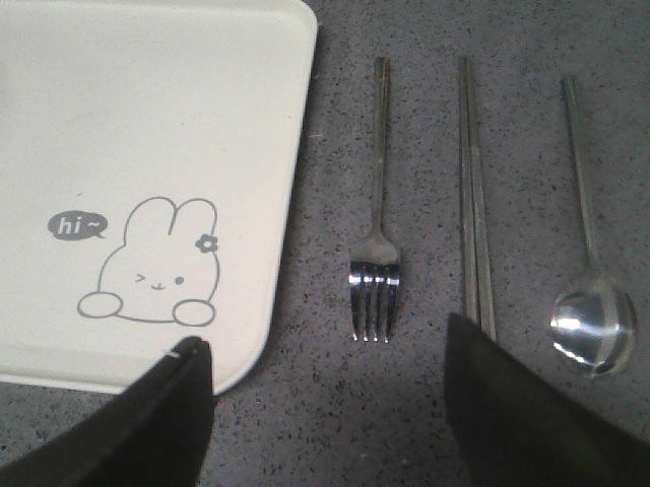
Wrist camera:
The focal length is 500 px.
**Question:** Report the point-to-point distance between the surface at x=194, y=206 and the surface at x=181, y=376. Reply in plain English.
**Answer:** Roughly 7.3 inches in a straight line.

**Question:** Which one is more distant from the lens: the surface at x=58, y=172 or the surface at x=69, y=389? Reply in plain English.
**Answer:** the surface at x=58, y=172

**Question:** depth check: the surface at x=194, y=206 vs the surface at x=493, y=395, which is farther
Reply in plain English.
**Answer:** The surface at x=194, y=206 is farther.

**Question:** For this image, determine the depth of the surface at x=523, y=228. Reply in plain English.
**Answer:** About 10.2 inches.

**Question:** Estimate depth: the surface at x=181, y=376. Reply in plain English.
**Answer:** 3.7 inches or so.

**Question:** distance the surface at x=58, y=172 and the surface at x=69, y=389
Reply in plain English.
**Answer:** Approximately 4.9 inches.

**Question:** Depth to the surface at x=613, y=155, please. Reply in plain English.
**Answer:** 11.0 inches or so.

